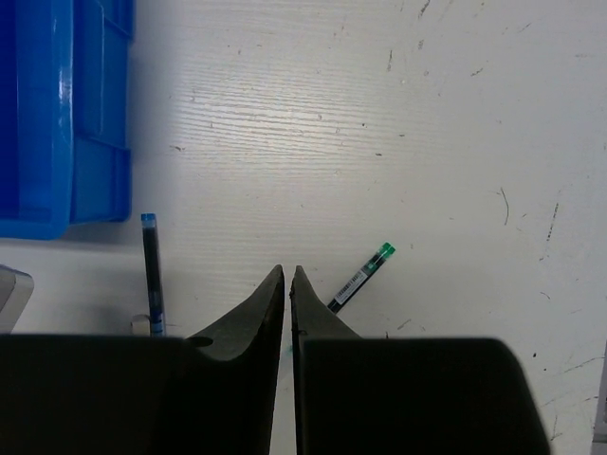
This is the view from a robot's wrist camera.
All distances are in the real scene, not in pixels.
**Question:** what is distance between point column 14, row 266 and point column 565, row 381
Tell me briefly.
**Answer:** 0.449 m or so.

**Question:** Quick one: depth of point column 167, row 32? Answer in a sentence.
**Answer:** It's 0.272 m away.

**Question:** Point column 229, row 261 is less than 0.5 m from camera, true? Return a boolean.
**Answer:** true

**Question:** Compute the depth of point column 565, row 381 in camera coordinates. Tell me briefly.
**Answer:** 0.293 m or so.

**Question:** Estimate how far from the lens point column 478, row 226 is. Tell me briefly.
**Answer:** 0.282 m.

